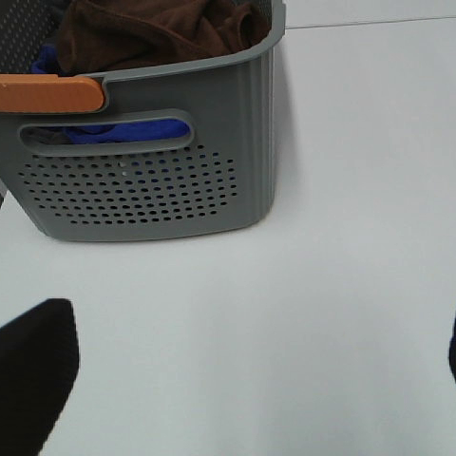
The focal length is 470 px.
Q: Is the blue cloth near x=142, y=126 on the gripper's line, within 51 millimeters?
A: No.
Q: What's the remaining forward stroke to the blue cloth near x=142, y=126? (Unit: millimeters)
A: 231 millimeters.
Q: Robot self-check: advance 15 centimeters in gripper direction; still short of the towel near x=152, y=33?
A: Yes.
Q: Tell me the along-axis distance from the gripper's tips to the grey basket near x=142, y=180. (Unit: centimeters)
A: 25.4 centimeters.
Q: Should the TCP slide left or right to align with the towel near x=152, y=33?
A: Left.
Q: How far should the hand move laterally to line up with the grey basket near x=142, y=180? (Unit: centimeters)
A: Left: 9.3 centimeters.
